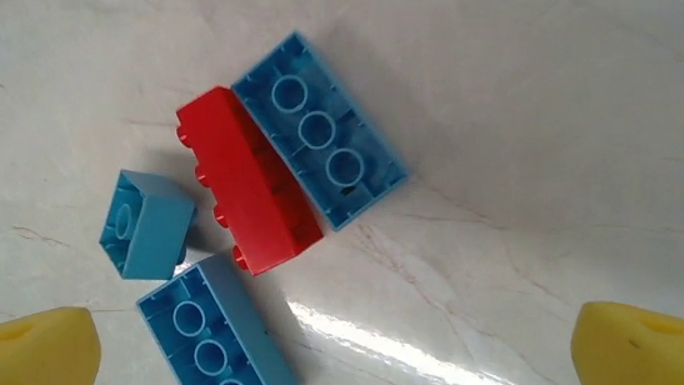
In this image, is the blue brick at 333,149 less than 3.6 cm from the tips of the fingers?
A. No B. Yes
A
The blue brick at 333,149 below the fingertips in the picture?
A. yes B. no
B
